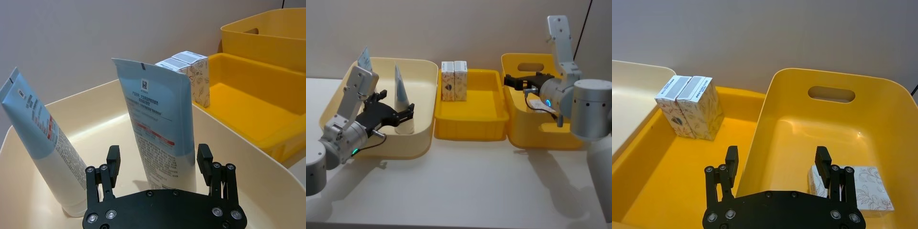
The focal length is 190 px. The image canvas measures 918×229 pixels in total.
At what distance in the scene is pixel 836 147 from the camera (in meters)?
0.342

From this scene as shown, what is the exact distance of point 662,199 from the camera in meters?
0.276

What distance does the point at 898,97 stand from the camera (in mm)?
285

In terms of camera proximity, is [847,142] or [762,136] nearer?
[762,136]

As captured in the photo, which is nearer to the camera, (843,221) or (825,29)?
(843,221)

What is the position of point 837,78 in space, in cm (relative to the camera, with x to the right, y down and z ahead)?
(11.8, -5.9, 30.7)

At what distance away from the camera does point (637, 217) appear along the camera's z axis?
260 mm

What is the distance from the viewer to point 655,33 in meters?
0.324

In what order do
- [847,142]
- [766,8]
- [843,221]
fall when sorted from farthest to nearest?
[847,142] → [766,8] → [843,221]

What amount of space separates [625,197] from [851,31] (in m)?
0.383

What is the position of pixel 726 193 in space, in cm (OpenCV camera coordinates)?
(-2.7, 5.6, 13.1)

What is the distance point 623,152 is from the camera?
0.821ft

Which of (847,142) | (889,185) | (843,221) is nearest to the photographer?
(843,221)

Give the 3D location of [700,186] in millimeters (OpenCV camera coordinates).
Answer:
(-102, 113, 292)

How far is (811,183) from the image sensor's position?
11.10 inches

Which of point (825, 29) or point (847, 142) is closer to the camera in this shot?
point (825, 29)

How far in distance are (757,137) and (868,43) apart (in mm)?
203

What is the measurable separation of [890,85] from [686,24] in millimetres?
338

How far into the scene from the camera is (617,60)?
391mm

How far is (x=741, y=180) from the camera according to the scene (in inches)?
7.15

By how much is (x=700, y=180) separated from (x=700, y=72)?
0.202 meters

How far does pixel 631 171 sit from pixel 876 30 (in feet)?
1.260

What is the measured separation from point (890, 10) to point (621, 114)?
50.2 centimetres
